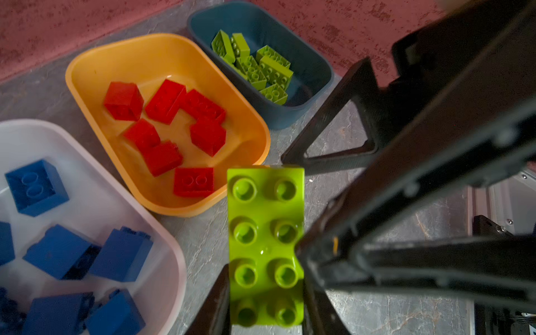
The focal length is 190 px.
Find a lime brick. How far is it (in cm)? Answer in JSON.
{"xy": [222, 47], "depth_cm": 34.9}
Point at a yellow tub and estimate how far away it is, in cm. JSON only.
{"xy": [149, 58], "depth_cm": 28.6}
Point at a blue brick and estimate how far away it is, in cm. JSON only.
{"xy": [64, 255], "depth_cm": 17.2}
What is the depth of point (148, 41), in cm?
27.1
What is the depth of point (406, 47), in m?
0.107
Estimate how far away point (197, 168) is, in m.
0.242
